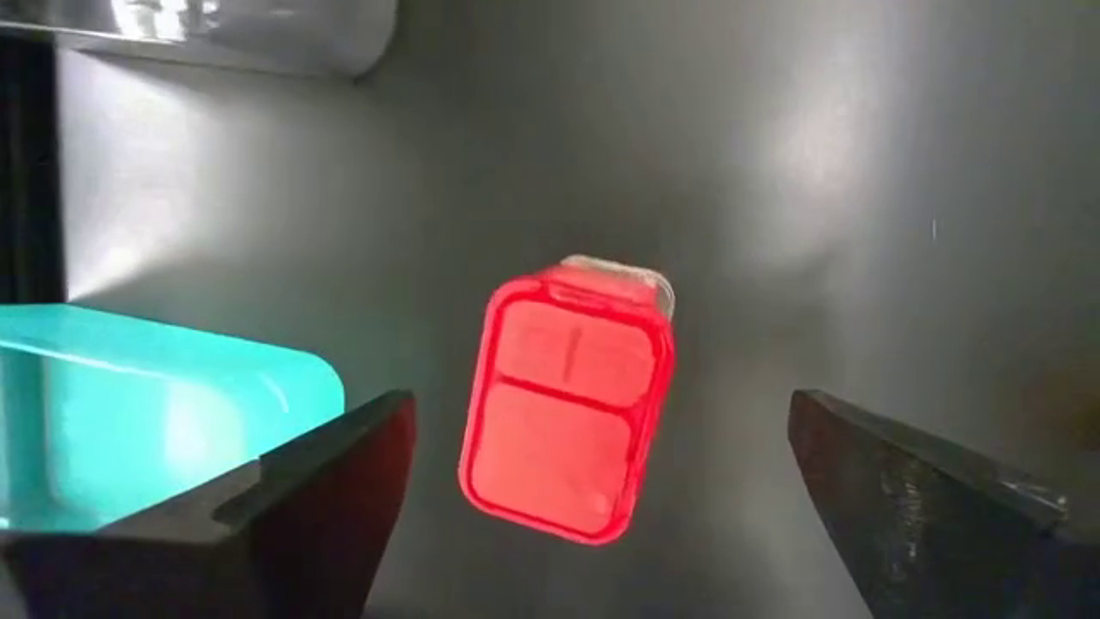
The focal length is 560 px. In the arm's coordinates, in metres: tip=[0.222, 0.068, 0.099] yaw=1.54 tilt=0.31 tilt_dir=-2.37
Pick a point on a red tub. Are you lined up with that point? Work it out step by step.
Red tub: pixel (568, 408)
Spot straight below the gripper: (621, 380)
Gap right in the image ≈ -0.013 m
Gap up in the image ≈ -0.007 m
Image right, in the arm's axes = (cos(yaw), sin(yaw)) = (cos(1.54), sin(1.54)) = (0.031, 1.000)
Image up, in the arm's axes = (-sin(yaw), cos(yaw)) = (-1.000, 0.031)
Move = gap right * image right + gap up * image up = -0.013 * (0.031, 1.000) + (-0.007) * (-1.000, 0.031) = (0.007, -0.013) m
Target = tip + move = (0.222, 0.068) + (0.007, -0.013) = (0.229, 0.055) m
Distance to move = sqrt(0.007^2 + (-0.013)^2) = 0.015 m
Lined up (within 0.02 m)? 0.015 < 0.02, so yes
